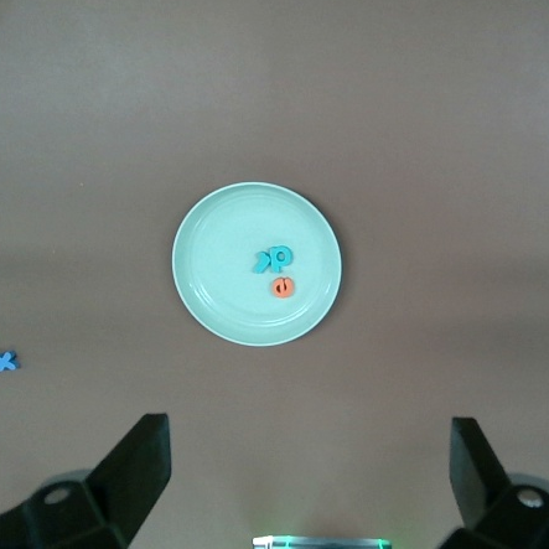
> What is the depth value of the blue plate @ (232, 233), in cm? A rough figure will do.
58 cm.
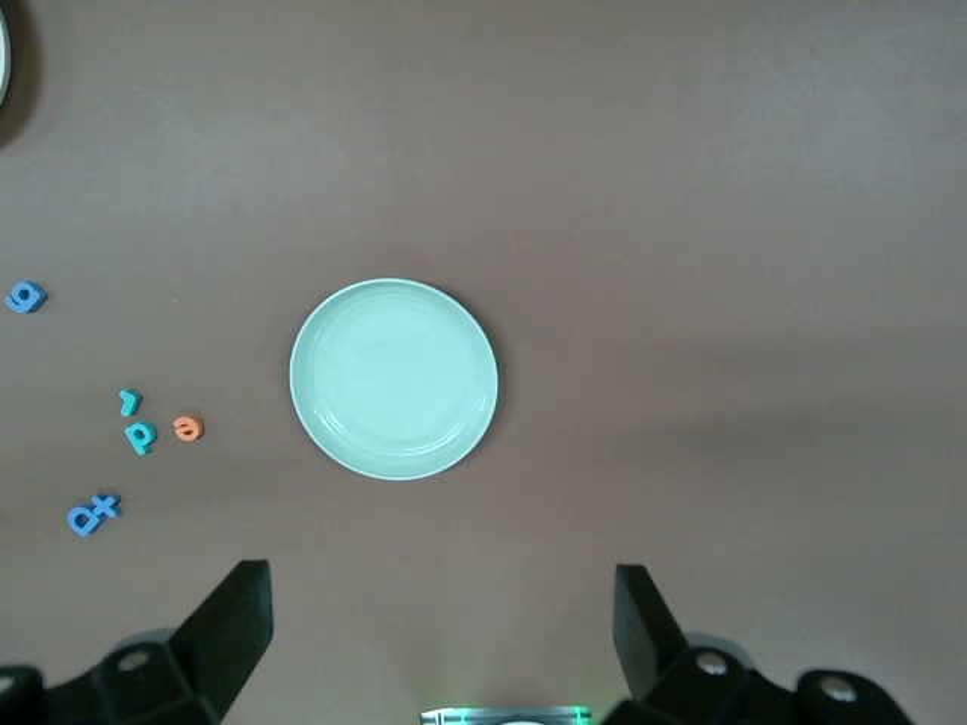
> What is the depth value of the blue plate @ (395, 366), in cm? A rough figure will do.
57 cm.
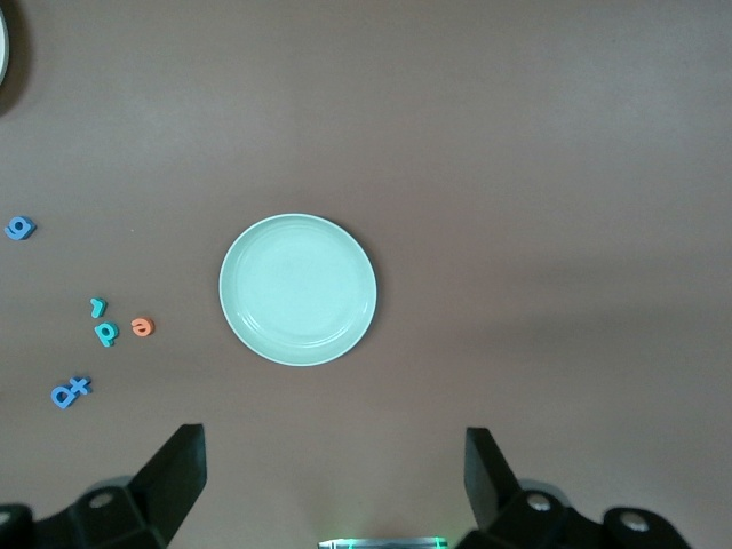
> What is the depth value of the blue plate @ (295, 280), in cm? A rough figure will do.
58 cm.
